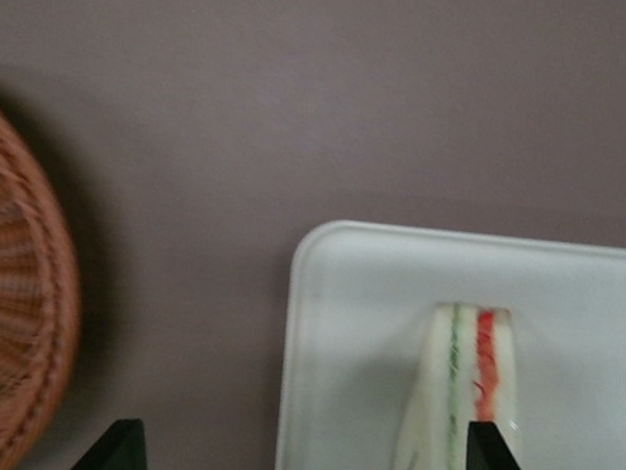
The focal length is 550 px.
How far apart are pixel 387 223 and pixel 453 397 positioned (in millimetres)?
115

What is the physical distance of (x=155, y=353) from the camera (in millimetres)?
373

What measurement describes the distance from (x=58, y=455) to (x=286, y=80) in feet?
0.985

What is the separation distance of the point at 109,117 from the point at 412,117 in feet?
0.634

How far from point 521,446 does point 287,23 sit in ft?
1.037

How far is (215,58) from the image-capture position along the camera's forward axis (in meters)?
0.350

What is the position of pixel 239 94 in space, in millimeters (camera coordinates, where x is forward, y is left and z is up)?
(351, 46, 88)

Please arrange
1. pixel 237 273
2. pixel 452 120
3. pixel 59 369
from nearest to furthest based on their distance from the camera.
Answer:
pixel 59 369, pixel 452 120, pixel 237 273

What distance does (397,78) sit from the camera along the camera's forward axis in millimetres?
340

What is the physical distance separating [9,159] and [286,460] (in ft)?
0.821

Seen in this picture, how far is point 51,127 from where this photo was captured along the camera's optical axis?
363 mm

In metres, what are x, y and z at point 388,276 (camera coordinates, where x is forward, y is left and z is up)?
(0.351, -0.050, -0.027)

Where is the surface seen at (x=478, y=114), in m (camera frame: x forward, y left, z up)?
(0.337, -0.104, 0.075)

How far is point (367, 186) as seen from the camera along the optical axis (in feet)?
1.145

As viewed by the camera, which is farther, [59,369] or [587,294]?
[587,294]

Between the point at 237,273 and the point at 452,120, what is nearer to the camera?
the point at 452,120

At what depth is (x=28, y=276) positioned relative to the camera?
1.182 feet

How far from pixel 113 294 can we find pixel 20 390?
0.270ft

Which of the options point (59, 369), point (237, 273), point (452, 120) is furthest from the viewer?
point (237, 273)

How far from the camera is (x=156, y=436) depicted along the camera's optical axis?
0.380 meters

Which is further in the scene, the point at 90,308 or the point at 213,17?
the point at 90,308

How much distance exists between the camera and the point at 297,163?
0.352 m

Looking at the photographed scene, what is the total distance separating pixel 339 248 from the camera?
0.352m
